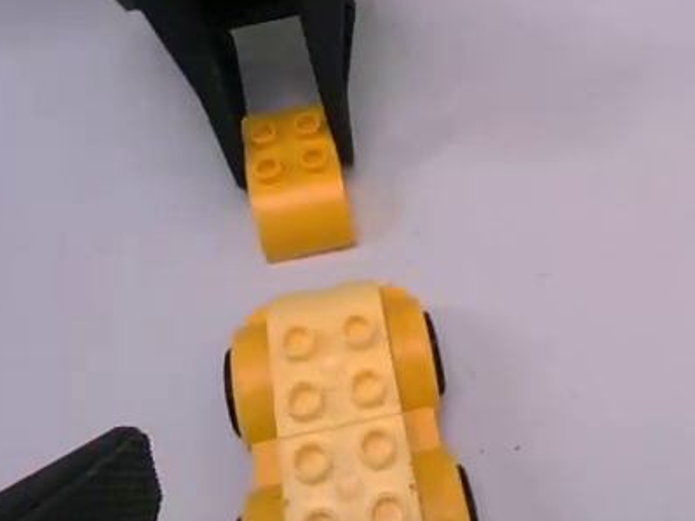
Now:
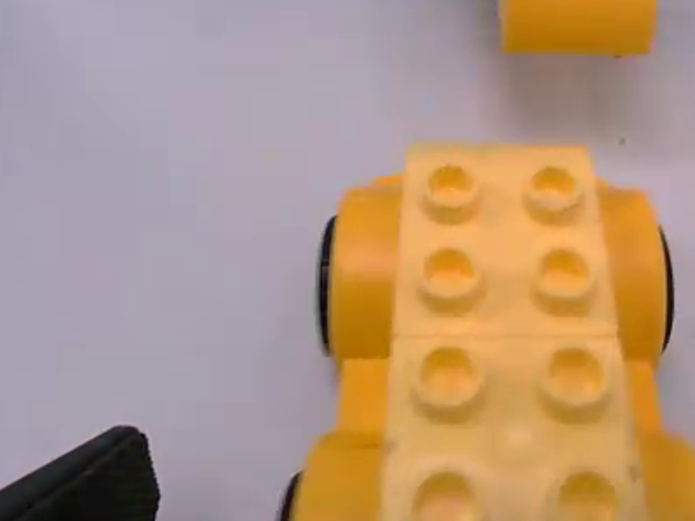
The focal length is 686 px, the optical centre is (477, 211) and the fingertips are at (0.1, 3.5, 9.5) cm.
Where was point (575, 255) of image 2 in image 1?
[372, 372]
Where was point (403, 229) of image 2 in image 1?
[272, 371]
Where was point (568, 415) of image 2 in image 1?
[375, 466]
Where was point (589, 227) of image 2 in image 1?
[379, 347]
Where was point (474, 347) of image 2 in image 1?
[322, 440]
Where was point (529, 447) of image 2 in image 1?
[357, 488]
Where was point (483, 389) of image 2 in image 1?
[329, 463]
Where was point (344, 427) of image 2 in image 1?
[259, 485]
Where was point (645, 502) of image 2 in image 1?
[418, 500]
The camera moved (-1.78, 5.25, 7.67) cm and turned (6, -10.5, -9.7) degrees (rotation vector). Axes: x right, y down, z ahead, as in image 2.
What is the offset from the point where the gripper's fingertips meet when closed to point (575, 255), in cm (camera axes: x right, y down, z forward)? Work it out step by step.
In image 1: (372, 372)
Lens distortion: small
Corrected for the turn = (372, 372) rotated by (-6, 10.5, 9.7) degrees = (465, 437)
Shift in y = 437 - 255 = 182 px
Pixels from centre = 437 - 211 = 226 px
Depth = (focal length · move down - pixels from centre · move ahead) / shift = (686 · 5.25 - 226 · 7.67) / 182 = (3601.5 - 1733.42) / 182 = 1868.08 / 182 = 10.3 cm
Right of the camera = (x - centre x) · depth / focal length = (575 - 477) · 10.3 / 686 = 1.5 cm
Down from the camera = (y - centre y) · depth / focal length = (255 - 211) · 10.3 / 686 = 0.7 cm
Offset = (right, down, depth) - fingertips = (1.5, 0.7, 10.3) - (0.1, 3.5, 9.5) = (1.4, -2.8, 0.8) cm
If I closed now, would that point be between the fingertips? no
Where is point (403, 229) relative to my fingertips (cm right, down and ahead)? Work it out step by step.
In image 1: (272, 371)
Lens distortion: small
Corrected for the turn = (272, 371) rotated by (-6, 10.5, 9.7) degrees = (370, 414)
Shift in y = 414 - 229 = 185 px
Pixels from centre = 414 - 211 = 203 px
Depth = (focal length · move down - pixels from centre · move ahead) / shift = (686 · 5.25 - 203 · 7.67) / 185 = (3601.5 - 1557.01) / 185 = 2044.49 / 185 = 11.1 cm
Right of the camera = (x - centre x) · depth / focal length = (403 - 477) · 11.1 / 686 = -1.2 cm
Down from the camera = (y - centre y) · depth / focal length = (229 - 211) · 11.1 / 686 = 0.3 cm
Offset = (right, down, depth) - fingertips = (-1.2, 0.3, 11.1) - (0.1, 3.5, 9.5) = (-1.3, -3.2, 1.6) cm
If I closed now, would that point be between the fingertips? no
